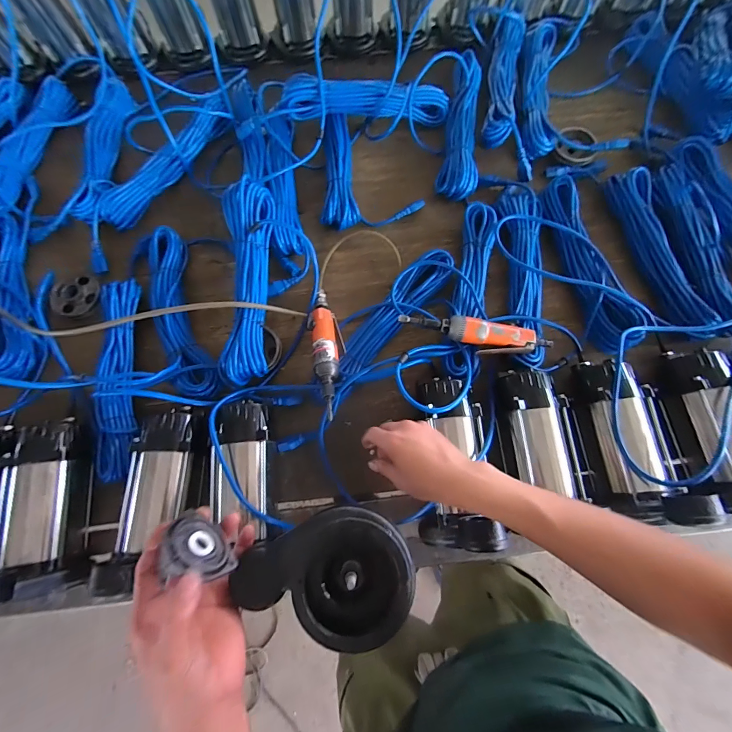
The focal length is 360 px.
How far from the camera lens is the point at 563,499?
1.121ft

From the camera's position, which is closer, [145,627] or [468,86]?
[145,627]

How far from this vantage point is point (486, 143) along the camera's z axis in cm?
75.8

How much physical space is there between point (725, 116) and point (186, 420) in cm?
115.0

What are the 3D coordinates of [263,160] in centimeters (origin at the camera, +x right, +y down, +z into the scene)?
(-21.0, -41.9, 72.8)

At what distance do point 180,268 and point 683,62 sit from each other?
3.731 ft

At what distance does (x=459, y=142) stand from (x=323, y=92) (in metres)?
0.29

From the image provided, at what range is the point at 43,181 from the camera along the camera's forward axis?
766 millimetres

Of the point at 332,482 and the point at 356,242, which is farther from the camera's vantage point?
the point at 356,242

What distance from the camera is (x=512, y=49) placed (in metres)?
0.81

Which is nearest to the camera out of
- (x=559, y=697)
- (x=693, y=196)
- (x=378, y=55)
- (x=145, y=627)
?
(x=145, y=627)

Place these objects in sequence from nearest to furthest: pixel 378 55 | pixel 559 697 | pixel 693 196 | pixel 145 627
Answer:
pixel 145 627, pixel 559 697, pixel 693 196, pixel 378 55

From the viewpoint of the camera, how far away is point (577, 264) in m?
0.66

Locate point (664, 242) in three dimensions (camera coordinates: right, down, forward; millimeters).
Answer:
(549, -226, 658)

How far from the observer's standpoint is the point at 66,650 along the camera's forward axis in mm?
1410

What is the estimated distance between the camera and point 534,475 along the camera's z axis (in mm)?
522

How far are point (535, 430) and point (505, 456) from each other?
0.07 m

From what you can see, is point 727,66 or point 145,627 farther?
point 727,66

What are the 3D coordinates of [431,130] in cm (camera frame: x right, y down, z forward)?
(14.3, -51.5, 78.3)

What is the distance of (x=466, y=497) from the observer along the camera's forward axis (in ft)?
1.19

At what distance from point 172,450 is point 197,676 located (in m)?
0.33

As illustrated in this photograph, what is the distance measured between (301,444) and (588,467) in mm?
466

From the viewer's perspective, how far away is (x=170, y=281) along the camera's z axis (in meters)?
0.66
